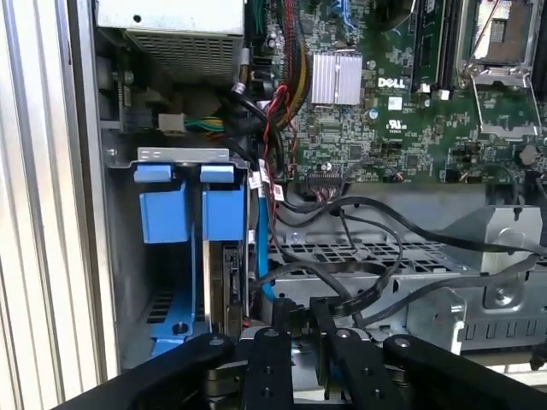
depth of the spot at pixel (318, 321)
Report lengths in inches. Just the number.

4.8

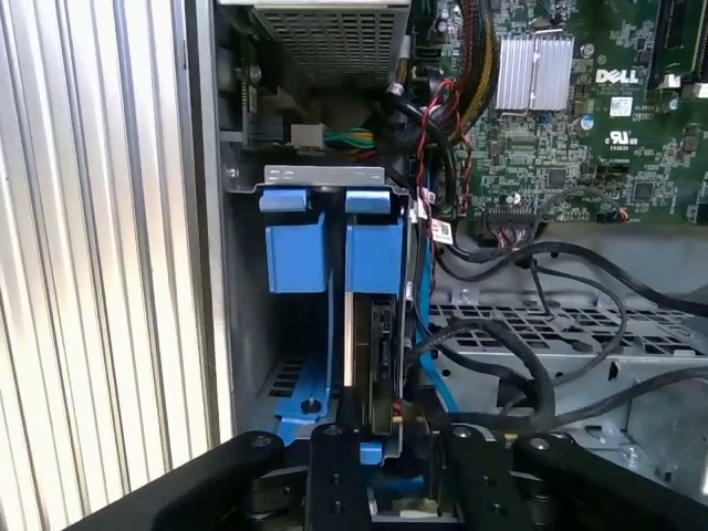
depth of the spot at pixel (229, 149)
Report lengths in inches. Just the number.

6.4

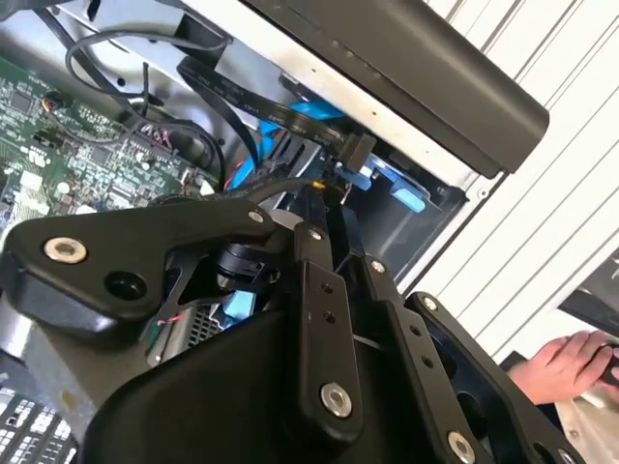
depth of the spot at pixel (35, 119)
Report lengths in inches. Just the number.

10.8

